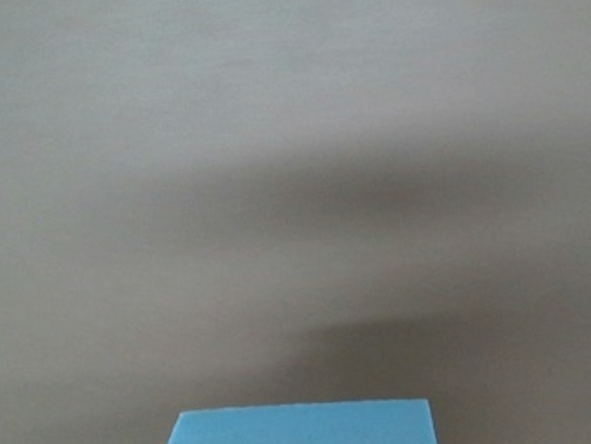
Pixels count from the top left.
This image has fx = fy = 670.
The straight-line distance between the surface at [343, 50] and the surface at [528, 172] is 79 millimeters.
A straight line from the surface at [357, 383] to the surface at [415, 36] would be 130 millimeters long.
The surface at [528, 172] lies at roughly 236 millimeters from the camera.
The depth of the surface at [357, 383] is 257 millimeters.
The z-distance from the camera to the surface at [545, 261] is 242 millimeters.
